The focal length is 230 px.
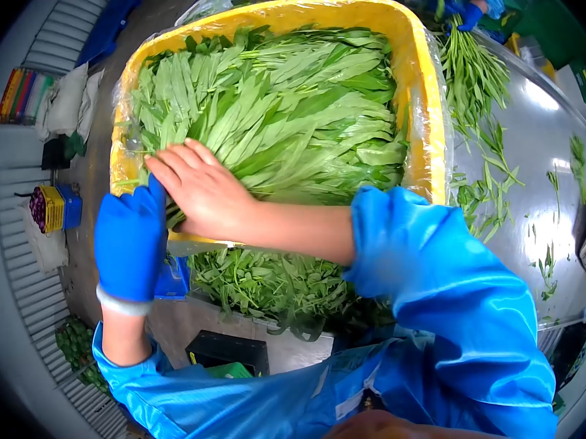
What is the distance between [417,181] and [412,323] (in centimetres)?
18.2

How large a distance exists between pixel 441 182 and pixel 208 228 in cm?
30.7

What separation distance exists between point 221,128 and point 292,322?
1.691 ft

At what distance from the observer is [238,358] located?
1.597 meters

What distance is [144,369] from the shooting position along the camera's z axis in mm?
209

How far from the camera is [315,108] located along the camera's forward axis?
34.3 centimetres

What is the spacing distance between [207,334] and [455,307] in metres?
1.929

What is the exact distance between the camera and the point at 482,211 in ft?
1.613

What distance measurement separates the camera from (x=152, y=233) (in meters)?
0.191

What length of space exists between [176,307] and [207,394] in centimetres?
178.1

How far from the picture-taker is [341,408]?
0.160 metres

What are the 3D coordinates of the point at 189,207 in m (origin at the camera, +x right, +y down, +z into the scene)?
(-0.119, -0.015, 0.240)

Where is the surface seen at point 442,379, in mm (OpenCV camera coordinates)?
(151, 161, 146)

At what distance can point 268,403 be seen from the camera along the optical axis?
22.3 centimetres

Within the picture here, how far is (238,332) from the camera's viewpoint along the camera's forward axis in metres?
1.663

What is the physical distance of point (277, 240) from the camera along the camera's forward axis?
249mm

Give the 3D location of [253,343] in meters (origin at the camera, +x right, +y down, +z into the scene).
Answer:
(-0.313, 0.974, 1.566)
